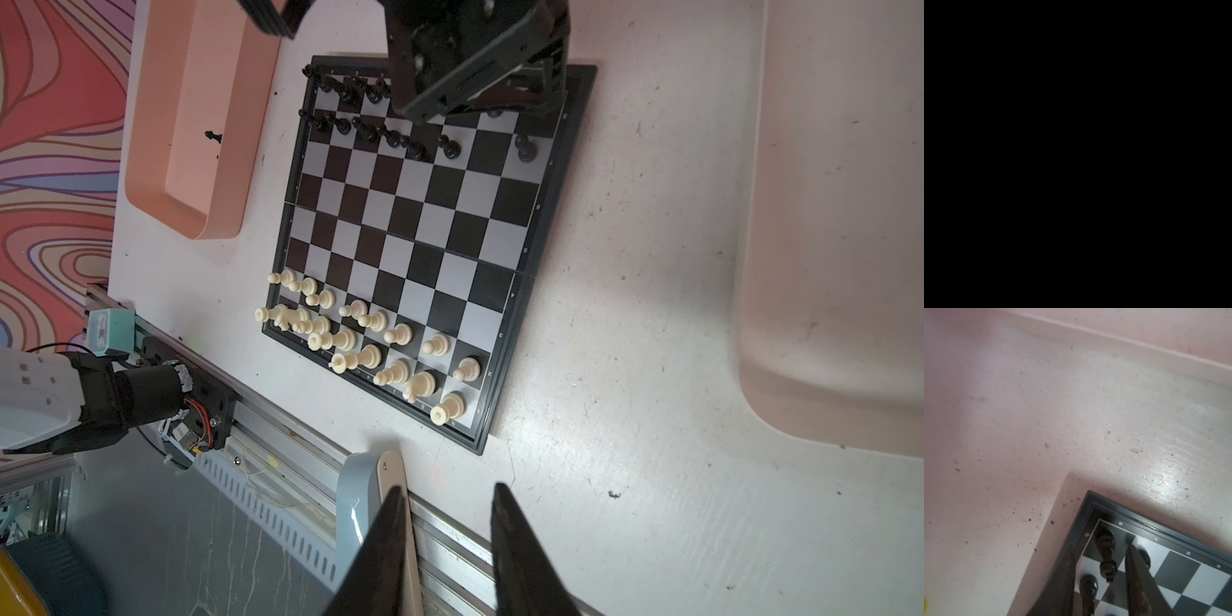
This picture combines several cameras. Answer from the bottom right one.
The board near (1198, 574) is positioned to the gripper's right.
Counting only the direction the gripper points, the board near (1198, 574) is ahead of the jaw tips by 1.5 centimetres.
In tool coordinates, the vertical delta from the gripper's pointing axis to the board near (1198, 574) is 3.9 centimetres down.
